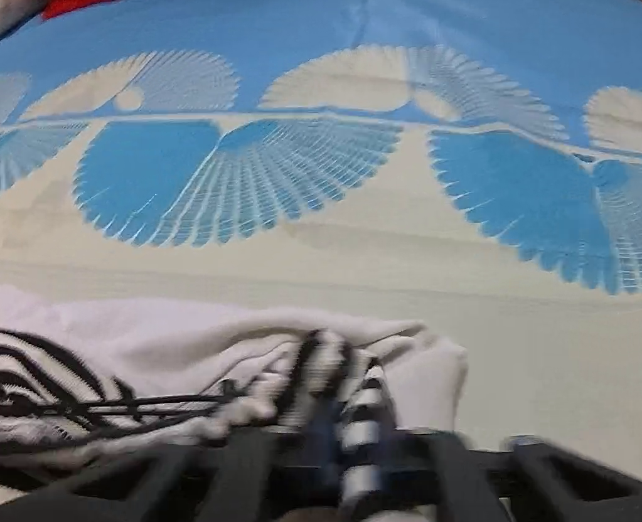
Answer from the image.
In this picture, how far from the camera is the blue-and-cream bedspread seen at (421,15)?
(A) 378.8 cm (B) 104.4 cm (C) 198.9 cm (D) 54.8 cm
D
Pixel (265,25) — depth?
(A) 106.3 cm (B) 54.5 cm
B
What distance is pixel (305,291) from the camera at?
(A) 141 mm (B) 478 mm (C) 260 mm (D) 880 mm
C
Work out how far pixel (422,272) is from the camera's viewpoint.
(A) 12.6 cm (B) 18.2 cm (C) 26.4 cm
C
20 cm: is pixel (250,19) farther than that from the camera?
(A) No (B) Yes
B
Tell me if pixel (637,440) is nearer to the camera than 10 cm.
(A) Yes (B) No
B
